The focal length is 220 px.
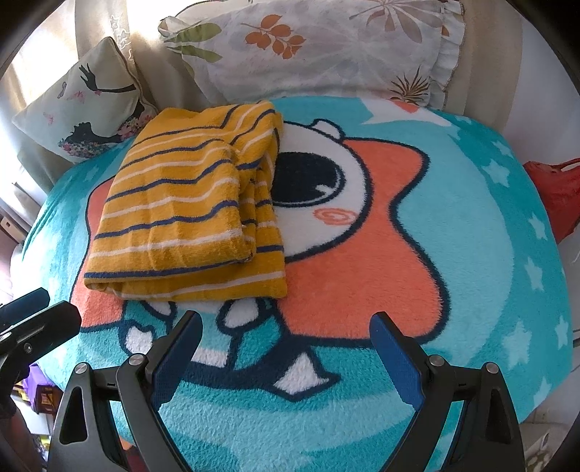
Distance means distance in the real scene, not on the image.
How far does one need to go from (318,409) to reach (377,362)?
52 millimetres

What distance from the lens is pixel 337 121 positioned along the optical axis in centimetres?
25.7

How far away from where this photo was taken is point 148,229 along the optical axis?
0.148m

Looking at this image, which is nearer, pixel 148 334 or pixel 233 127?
pixel 148 334

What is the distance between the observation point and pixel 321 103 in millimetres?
277

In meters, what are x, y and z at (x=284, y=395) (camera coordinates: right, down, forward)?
(-0.001, 0.100, 0.130)

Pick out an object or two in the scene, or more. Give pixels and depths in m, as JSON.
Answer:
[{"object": "blanket", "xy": [471, 254], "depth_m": 0.154}]

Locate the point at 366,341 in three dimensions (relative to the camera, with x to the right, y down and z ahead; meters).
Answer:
(0.056, 0.064, 0.141)

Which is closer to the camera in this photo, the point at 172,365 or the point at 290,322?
the point at 172,365

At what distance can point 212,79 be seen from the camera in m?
0.269

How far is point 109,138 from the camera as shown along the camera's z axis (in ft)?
0.990

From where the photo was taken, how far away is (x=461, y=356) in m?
0.119

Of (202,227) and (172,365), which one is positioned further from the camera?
(202,227)

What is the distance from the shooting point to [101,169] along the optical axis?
0.308 m

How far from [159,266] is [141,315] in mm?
73

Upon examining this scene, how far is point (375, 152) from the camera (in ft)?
0.729

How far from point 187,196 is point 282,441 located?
192 mm

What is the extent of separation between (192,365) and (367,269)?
0.509 ft
